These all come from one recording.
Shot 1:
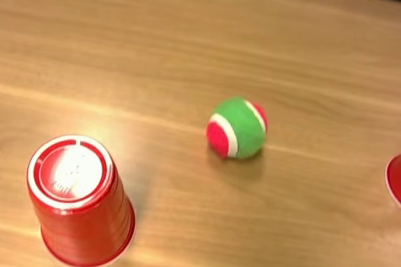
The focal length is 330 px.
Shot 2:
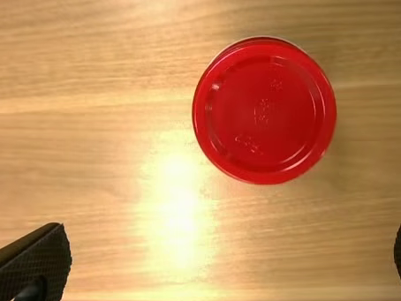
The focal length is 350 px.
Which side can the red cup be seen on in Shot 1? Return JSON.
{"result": "left"}
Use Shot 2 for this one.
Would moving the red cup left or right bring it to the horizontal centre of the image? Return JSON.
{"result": "left"}
